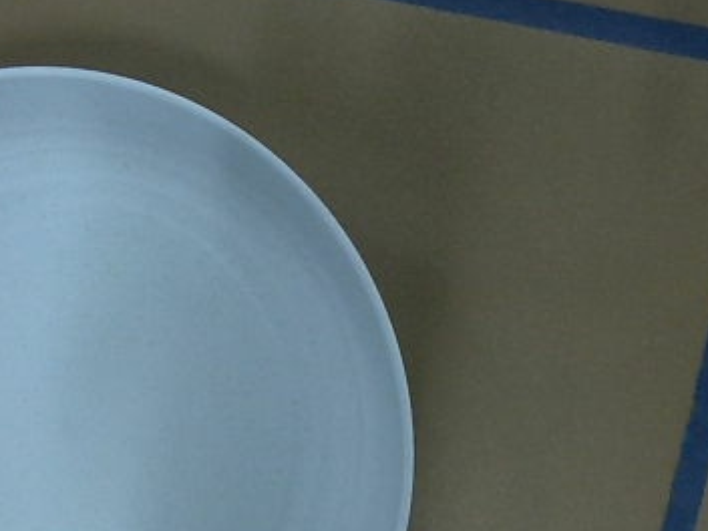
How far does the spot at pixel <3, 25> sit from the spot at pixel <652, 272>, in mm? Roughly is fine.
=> 223 mm.
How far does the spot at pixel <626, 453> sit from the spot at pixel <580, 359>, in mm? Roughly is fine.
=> 32 mm.
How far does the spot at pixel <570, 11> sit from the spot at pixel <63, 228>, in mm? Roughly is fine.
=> 173 mm.
